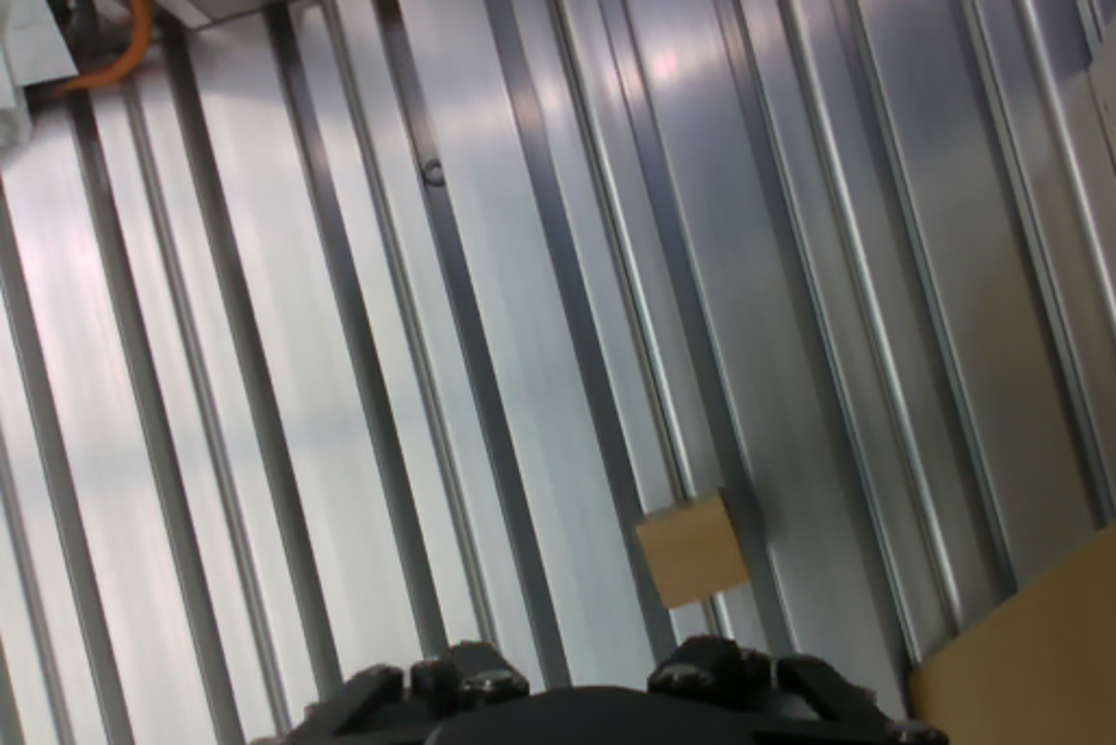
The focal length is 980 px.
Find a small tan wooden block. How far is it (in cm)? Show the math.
Location: (689, 541)
Opposite edges: (677, 509), (706, 595)
Apparent size = sqrt((706 - 677)^2 + (595 - 509)^2) = 91 px
Real size ≈ 3.1 cm
Depth = focal length * real size / apparent size = 980 * 3.1 / 91 = 33.4 cm
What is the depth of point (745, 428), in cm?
34.7
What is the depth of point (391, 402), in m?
0.354
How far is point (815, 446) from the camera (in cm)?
34.6
